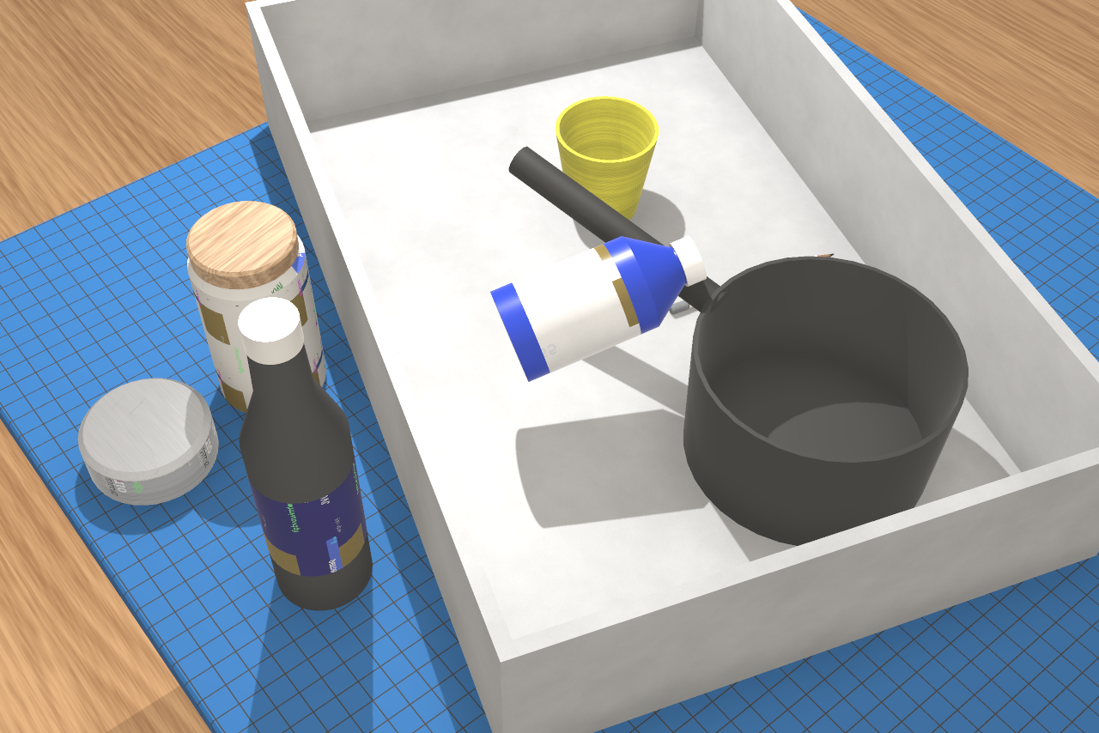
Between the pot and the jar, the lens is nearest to the jar.
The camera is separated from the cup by 1.027 metres.
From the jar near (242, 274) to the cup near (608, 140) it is 0.352 metres.
